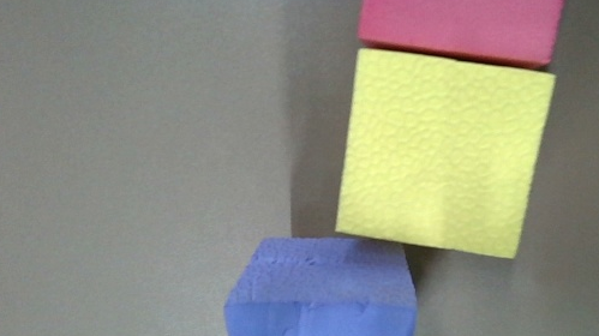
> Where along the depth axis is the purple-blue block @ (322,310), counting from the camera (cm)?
13.4 cm.
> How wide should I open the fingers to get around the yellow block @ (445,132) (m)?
0.058 m.
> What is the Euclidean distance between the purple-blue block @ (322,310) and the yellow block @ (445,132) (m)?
0.066 m.
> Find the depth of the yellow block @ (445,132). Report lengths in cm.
14.4 cm.
